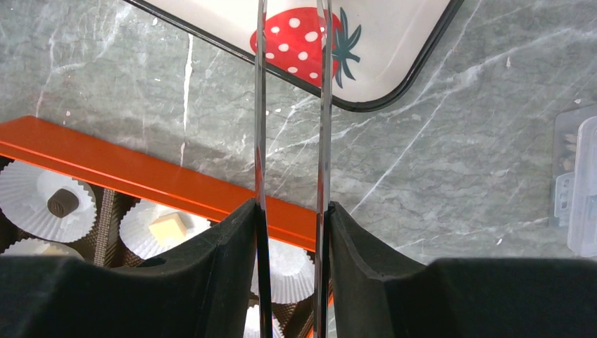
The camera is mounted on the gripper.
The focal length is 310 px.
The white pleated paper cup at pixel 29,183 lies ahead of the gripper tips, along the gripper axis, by 8.4 cm.
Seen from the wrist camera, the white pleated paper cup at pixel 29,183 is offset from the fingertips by 24.6 cm left.
